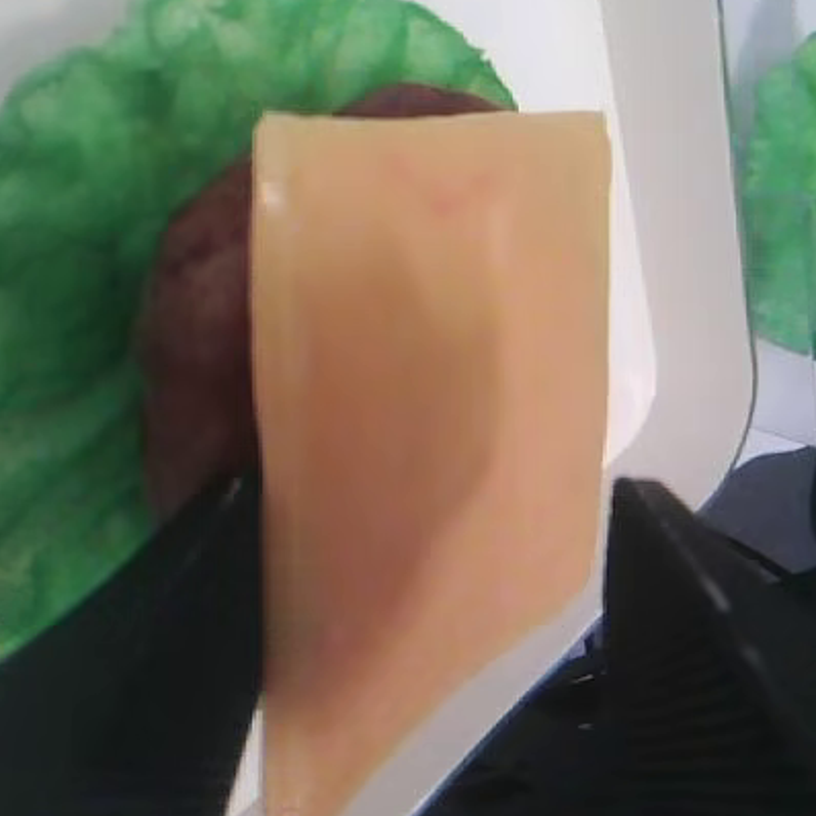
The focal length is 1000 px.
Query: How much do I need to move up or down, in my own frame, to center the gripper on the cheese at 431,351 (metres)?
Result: 0.014 meters up.
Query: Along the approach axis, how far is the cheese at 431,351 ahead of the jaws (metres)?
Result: 0.017 meters.
